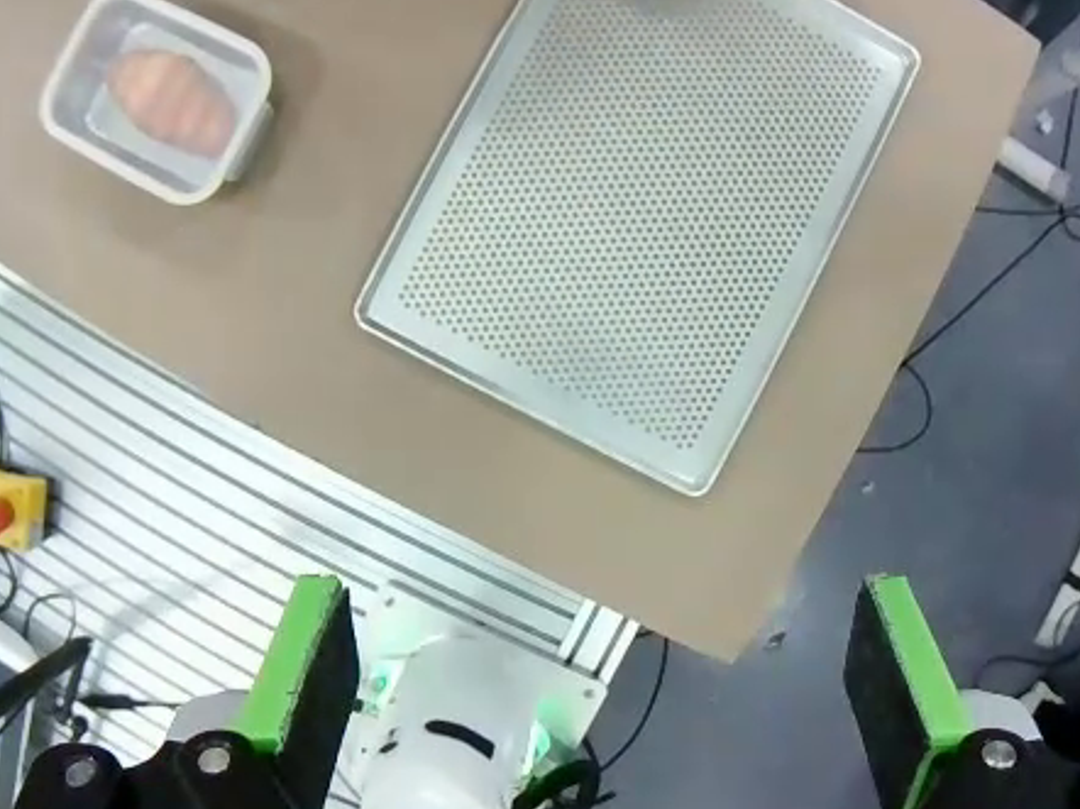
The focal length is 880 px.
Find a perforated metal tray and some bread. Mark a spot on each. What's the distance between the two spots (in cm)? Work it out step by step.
Perforated metal tray: pixel (609, 245), depth ≈ 67.6 cm
Bread: pixel (174, 101), depth ≈ 62.6 cm
Difference in the image plane ≈ 36.3 cm
Depth difference = 67.6 - 62.6 = 5.0 cm
Total distance = sqrt(difference in the image plane^2 + depth difference^2) = sqrt(36.3^2 + 5.0^2) = 36.6 cm
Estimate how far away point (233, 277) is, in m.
0.668
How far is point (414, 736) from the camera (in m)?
0.627
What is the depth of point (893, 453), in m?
1.604
